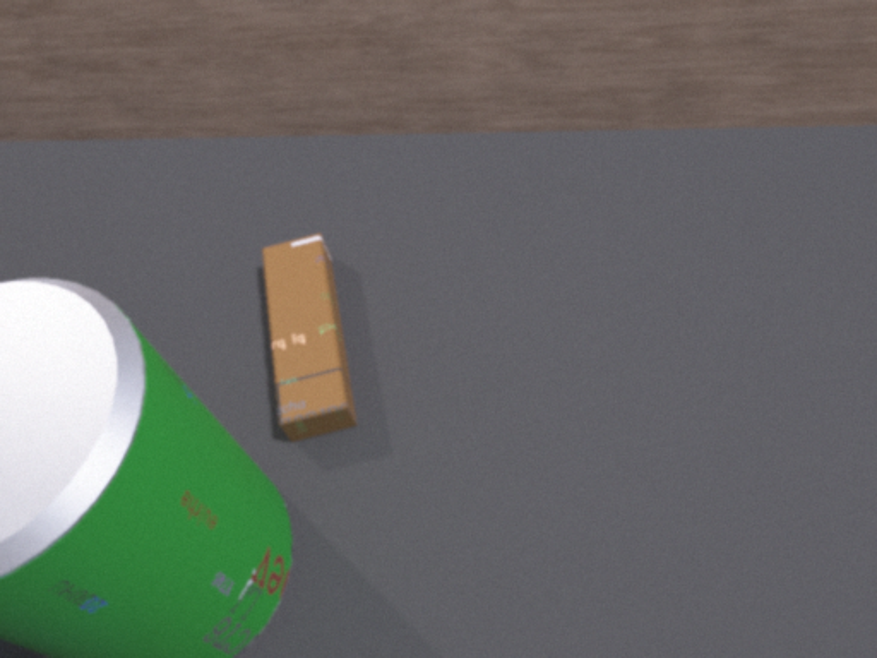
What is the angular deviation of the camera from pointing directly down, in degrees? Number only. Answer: 33
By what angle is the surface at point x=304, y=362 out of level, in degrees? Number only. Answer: 0
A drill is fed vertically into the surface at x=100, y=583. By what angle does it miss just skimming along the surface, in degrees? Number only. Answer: 0
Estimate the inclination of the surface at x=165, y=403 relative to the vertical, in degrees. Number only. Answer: 0
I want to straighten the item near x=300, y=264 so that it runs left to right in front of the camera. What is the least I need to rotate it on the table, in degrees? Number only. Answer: 79
